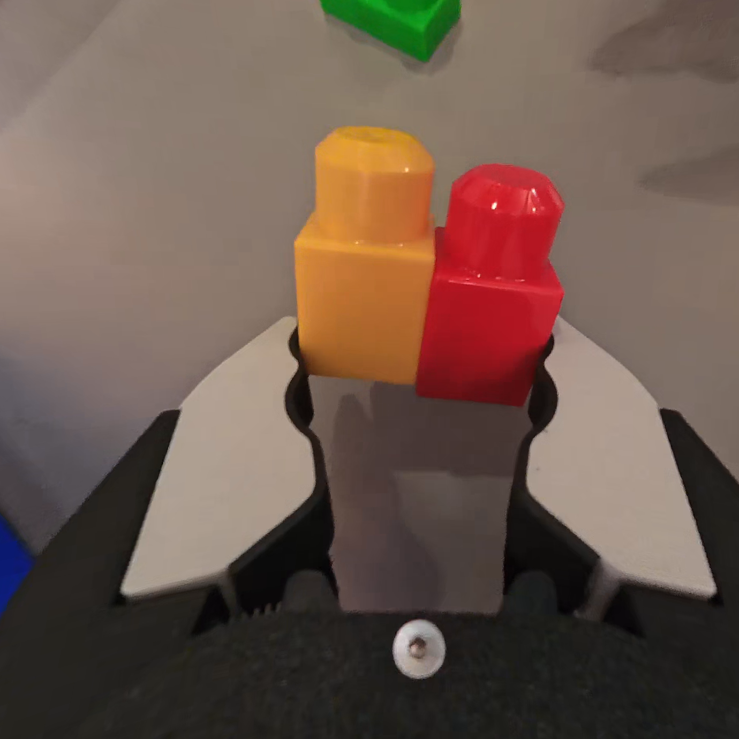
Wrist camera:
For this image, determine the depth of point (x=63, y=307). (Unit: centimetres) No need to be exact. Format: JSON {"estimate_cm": 22}
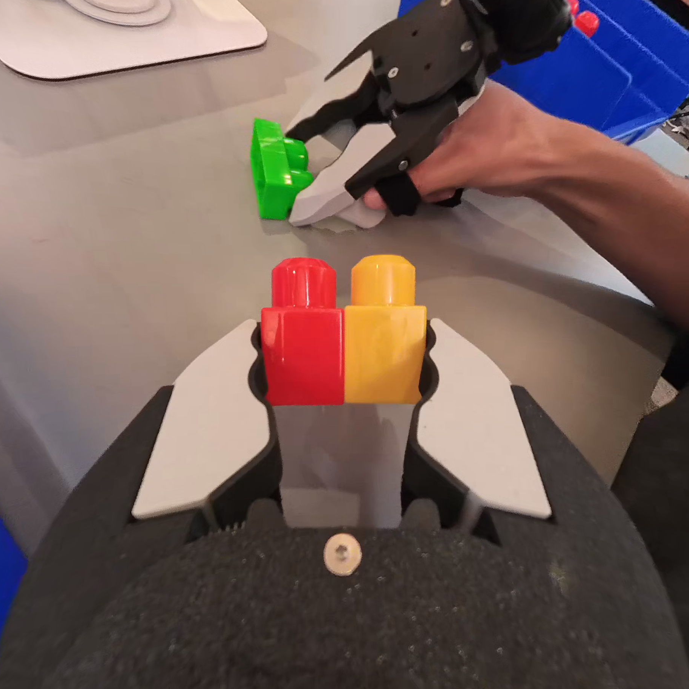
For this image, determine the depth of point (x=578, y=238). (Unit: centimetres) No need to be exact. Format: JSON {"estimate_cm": 31}
